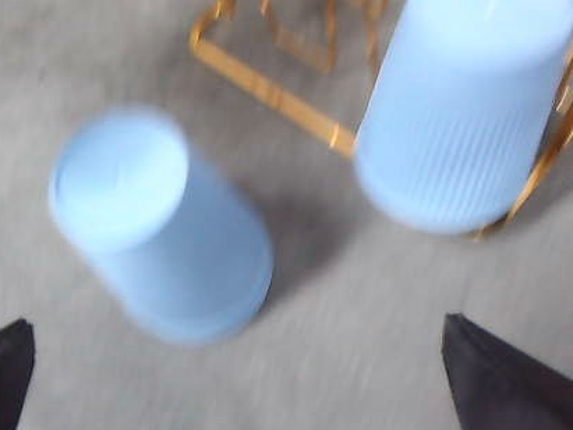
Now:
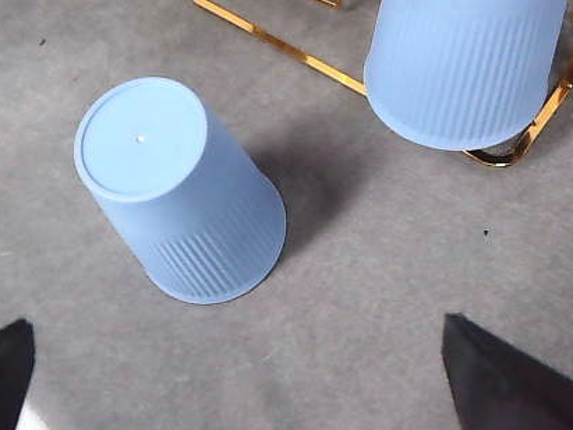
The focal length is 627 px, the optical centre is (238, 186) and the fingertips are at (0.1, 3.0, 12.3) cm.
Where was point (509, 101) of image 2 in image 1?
[493, 186]
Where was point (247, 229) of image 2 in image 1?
[231, 274]
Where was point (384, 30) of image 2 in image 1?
[377, 112]
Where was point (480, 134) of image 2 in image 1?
[464, 213]
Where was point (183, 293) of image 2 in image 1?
[166, 336]
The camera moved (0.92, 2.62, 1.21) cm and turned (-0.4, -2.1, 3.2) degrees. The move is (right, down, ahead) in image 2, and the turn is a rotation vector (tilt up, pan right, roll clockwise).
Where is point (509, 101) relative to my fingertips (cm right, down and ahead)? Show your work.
Same point in image 1: (493, 186)
Lens distortion: small
With the camera's turn undone = (493, 186) rotated by (0.4, 2.1, -3.2) degrees = (520, 166)
Shift in y = 166 - 101 = 65 px
Pixels from centre = 166 - 186 = -20 px
Depth = (focal length * move down - pixels from centre * move ahead) / shift = (627 * 2.62 - (-20) * 1.21) / 65 = (1642.74 - (-24.2)) / 65 = 1666.94 / 65 = 25.6 cm
Right of the camera = (x - centre x) * depth / focal length = (509 - 238) * 25.6 / 627 = 11.1 cm
Down from the camera = (y - centre y) * depth / focal length = (101 - 186) * 25.6 / 627 = -3.5 cm
Offset = (right, down, depth) - fingertips = (11.1, -3.5, 25.6) - (0.1, 3.0, 12.3) = (11.0, -6.5, 13.3) cm
Would the fingertips close on that exact spot? no
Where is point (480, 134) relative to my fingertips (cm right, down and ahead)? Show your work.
Same point in image 1: (464, 213)
Lens distortion: small
With the camera's turn undone = (464, 213) rotated by (0.4, 2.1, -3.2) degrees = (491, 195)
Shift in y = 195 - 134 = 61 px
Pixels from centre = 195 - 186 = 9 px
Depth = (focal length * move down - pixels from centre * move ahead) / shift = (627 * 2.62 - 9 * 1.21) / 61 = (1642.74 - 10.89) / 61 = 1631.85 / 61 = 26.8 cm
Right of the camera = (x - centre x) * depth / focal length = (480 - 238) * 26.8 / 627 = 10.3 cm
Down from the camera = (y - centre y) * depth / focal length = (134 - 186) * 26.8 / 627 = -2.2 cm
Offset = (right, down, depth) - fingertips = (10.3, -2.2, 26.8) - (0.1, 3.0, 12.3) = (10.2, -5.2, 14.5) cm
Would the fingertips close on that exact spot? no
